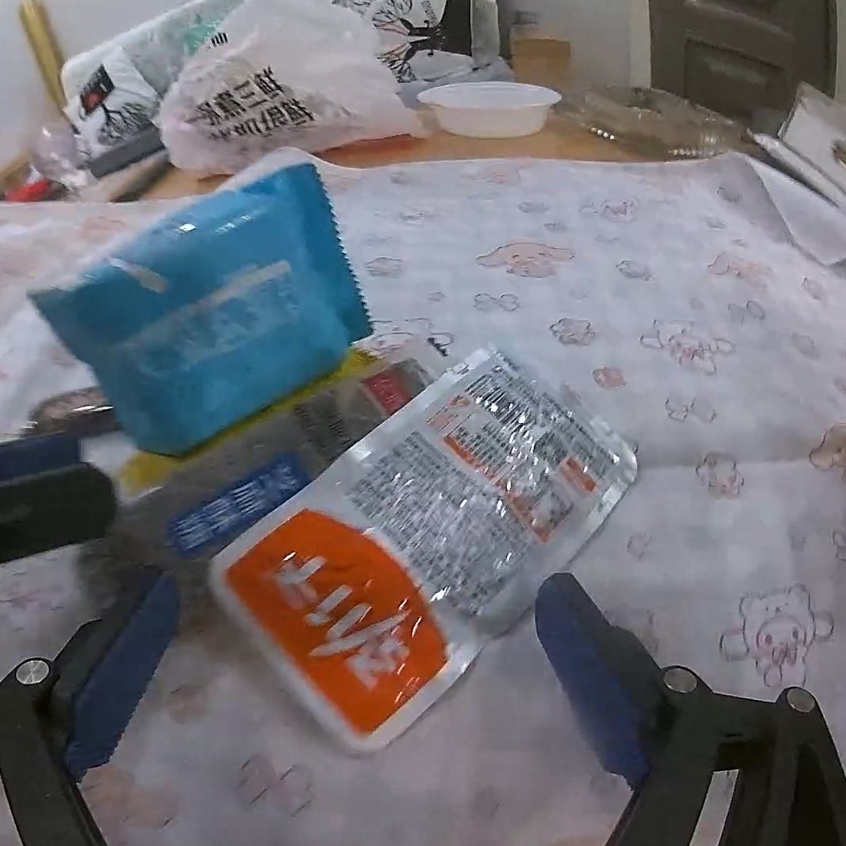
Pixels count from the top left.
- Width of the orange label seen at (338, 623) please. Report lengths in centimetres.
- My estimate is 3.9 centimetres.
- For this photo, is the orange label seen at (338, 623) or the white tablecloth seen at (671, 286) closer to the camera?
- The orange label is nearer.
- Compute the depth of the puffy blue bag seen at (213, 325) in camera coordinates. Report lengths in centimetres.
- About 13.6 centimetres.
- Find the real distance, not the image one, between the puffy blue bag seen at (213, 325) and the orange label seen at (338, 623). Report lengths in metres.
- Close to 0.091 metres.
